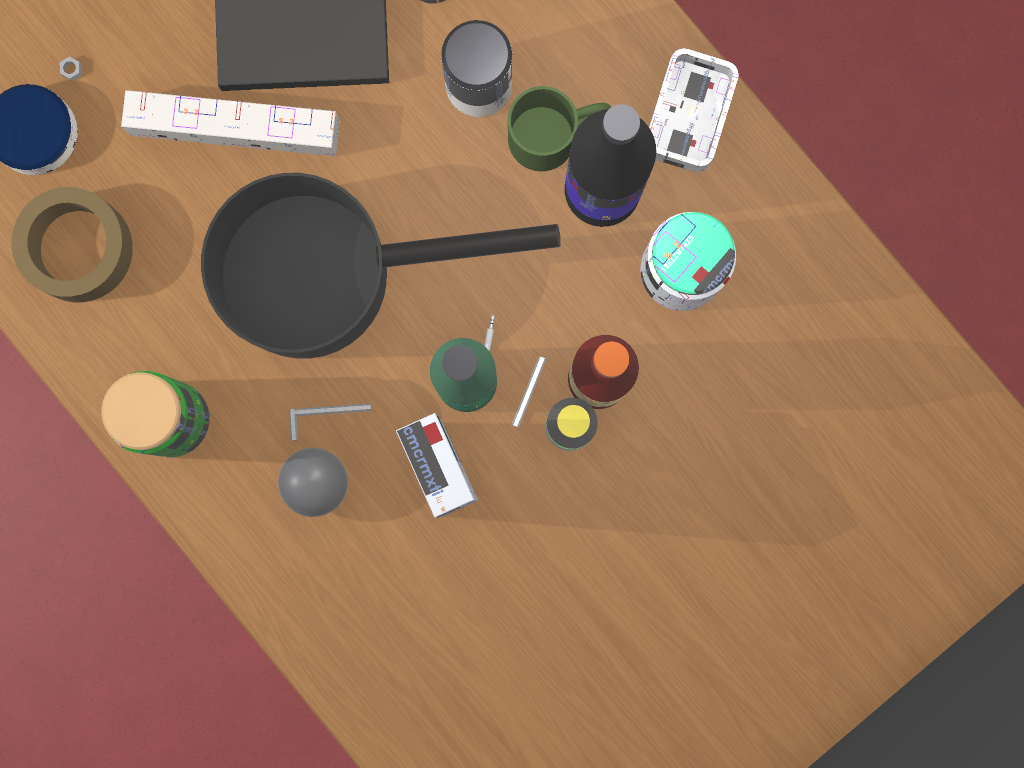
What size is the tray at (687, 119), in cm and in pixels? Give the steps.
True size: about 11.5 cm
Edge pixels: (674, 165), (708, 55)
Apparent size = sqrt((708 - 674)^2 + (165 - 55)^2) = 115 px
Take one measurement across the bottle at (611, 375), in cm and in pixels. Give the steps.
True size: about 5.7 cm
Edge pixels: (575, 355), (631, 387)
Apparent size = sqrt((631 - 575)^2 + (387 - 355)^2) = 64 px
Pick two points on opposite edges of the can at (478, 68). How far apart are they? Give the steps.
True size: about 6.3 cm
Edge pixels: (443, 68), (511, 68)
Apparent size = 511 - 443 = 68 px
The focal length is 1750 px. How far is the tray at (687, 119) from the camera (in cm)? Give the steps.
Depth = focal length * true size / apparent size = 1750 * 11.5 / 115 = 175.0 cm
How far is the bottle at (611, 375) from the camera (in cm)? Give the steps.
Depth = focal length * true size / apparent size = 1750 * 5.7 / 64 = 155.9 cm
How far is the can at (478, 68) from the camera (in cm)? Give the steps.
Depth = focal length * true size / apparent size = 1750 * 6.3 / 68 = 162.1 cm
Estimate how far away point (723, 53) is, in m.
2.552
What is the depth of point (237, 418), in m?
1.717
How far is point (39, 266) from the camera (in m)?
1.701
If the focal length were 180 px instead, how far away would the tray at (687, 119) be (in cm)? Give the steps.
Depth = focal length * true size / apparent size = 180 * 11.5 / 115 = 18.0 cm
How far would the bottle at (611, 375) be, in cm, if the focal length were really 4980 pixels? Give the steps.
Depth = focal length * true size / apparent size = 4980 * 5.7 / 64 = 443.5 cm
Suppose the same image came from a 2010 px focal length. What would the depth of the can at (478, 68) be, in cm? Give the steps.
Depth = focal length * true size / apparent size = 2010 * 6.3 / 68 = 186.2 cm
